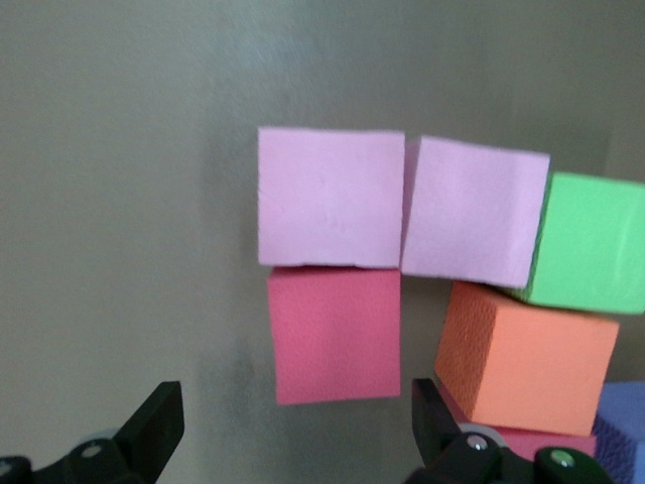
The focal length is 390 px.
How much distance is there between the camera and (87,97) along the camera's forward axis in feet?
0.710

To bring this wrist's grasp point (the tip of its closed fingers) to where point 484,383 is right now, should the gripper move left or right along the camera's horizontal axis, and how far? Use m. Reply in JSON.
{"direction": "right", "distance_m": 0.088}

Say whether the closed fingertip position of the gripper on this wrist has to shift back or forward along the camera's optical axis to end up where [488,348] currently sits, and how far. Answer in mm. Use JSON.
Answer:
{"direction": "forward", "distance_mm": 23}

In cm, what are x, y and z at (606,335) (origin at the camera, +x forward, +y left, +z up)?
(18.6, -13.6, -4.4)

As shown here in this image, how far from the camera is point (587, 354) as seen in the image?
0.613 ft

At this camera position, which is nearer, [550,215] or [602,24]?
[550,215]

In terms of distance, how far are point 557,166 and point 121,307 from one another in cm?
27.7

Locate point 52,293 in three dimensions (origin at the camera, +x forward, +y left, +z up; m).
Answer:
(0.230, 0.162, -0.030)

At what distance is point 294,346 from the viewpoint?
0.178 metres

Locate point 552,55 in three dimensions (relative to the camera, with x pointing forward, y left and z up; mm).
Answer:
(226, -134, 110)

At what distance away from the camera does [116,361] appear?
0.238 meters

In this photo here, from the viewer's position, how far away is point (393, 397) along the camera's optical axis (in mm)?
248

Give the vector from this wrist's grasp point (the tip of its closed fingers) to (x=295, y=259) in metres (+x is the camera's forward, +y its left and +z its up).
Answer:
(0.009, 0.002, 0.053)

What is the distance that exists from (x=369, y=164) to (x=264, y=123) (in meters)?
0.084

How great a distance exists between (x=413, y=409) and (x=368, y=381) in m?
0.037

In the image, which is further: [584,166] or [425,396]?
[584,166]

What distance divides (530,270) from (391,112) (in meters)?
0.115

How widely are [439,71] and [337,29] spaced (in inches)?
2.49

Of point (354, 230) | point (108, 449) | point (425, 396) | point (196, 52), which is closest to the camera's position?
point (108, 449)

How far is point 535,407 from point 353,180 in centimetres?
14.3

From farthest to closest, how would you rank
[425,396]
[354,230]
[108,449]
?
[354,230]
[425,396]
[108,449]

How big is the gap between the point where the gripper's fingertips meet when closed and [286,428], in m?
0.104

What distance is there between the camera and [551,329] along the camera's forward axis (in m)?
0.185

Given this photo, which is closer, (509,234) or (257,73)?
(509,234)

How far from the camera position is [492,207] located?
0.563ft

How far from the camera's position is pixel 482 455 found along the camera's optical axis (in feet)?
0.324

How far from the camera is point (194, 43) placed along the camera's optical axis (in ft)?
0.706
